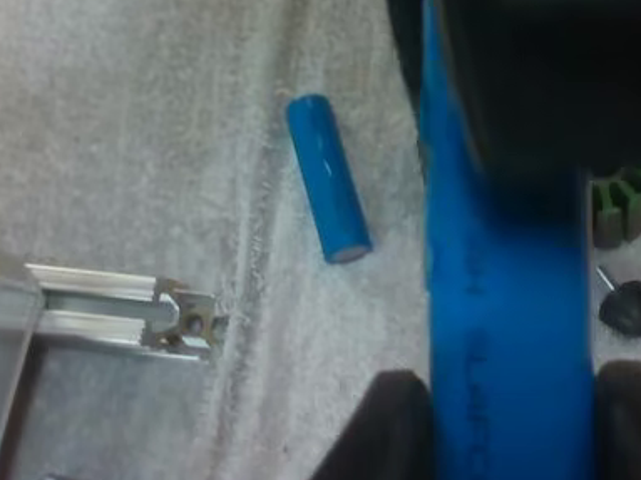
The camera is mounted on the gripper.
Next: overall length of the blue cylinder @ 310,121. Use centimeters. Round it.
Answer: ~7 centimeters
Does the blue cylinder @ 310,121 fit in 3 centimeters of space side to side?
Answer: yes
